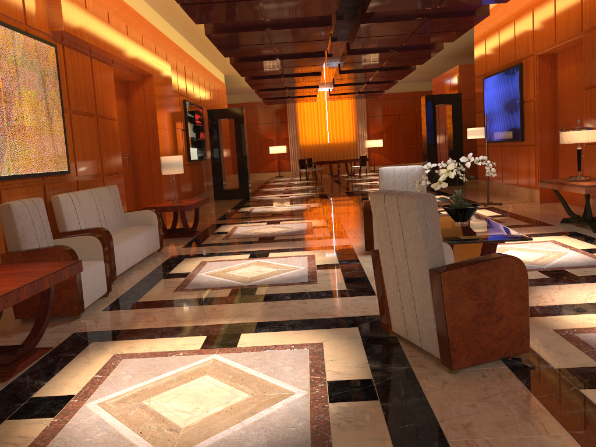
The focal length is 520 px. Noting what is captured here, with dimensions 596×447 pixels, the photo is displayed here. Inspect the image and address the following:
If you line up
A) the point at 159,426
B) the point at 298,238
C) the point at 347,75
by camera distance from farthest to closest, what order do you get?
the point at 347,75 → the point at 298,238 → the point at 159,426

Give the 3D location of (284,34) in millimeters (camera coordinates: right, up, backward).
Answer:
(-230, 2969, -9071)

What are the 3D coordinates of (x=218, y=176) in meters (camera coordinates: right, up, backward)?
(-2.19, 0.74, -14.22)

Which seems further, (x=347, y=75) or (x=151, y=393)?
(x=347, y=75)

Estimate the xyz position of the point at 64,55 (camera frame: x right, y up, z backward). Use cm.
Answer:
(-276, 175, -611)

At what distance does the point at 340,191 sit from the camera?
1477 centimetres

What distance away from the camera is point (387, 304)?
3.23 metres

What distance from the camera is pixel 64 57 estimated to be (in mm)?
6117

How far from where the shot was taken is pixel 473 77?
1574 cm

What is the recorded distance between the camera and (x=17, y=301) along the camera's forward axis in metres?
2.98

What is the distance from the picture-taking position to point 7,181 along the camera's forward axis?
4.78 meters

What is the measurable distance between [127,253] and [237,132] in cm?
887

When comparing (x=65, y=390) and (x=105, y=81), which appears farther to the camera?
(x=105, y=81)

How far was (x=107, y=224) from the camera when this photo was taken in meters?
6.12

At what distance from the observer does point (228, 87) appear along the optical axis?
2248 centimetres

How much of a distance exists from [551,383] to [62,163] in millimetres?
5219

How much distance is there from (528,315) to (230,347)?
5.87ft

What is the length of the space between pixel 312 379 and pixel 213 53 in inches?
533

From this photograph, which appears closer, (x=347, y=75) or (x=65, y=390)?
(x=65, y=390)

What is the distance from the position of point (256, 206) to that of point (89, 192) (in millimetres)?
6341

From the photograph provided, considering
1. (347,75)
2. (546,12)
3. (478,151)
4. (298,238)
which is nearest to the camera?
(298,238)

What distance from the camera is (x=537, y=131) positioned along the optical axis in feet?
30.3

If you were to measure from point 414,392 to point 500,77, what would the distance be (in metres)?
9.46
